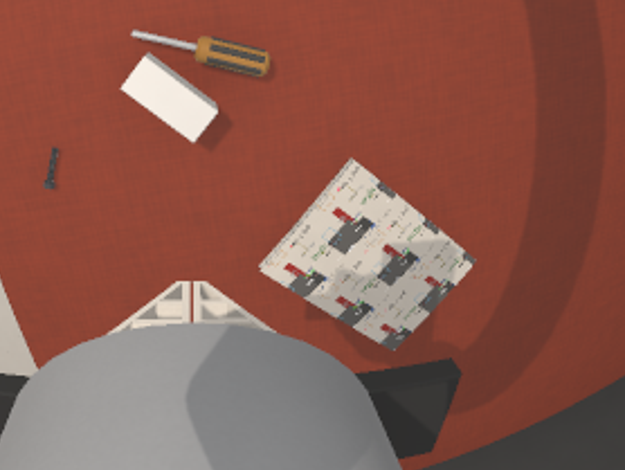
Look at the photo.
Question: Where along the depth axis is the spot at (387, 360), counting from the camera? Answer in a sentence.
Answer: It's roughly 569 mm from the lens.

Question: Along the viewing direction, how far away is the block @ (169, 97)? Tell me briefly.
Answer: 345 mm from the camera.

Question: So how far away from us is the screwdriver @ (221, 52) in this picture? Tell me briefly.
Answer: Somewhere near 354 mm.

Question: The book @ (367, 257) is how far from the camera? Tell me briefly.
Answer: Depth: 484 mm.

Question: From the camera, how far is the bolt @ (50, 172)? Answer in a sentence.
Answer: The bolt @ (50, 172) sits about 376 mm away.

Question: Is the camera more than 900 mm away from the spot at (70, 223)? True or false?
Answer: False.

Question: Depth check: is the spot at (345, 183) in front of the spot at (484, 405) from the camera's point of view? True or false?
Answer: True.

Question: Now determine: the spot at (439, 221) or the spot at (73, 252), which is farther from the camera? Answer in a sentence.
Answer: The spot at (439, 221) is farther.

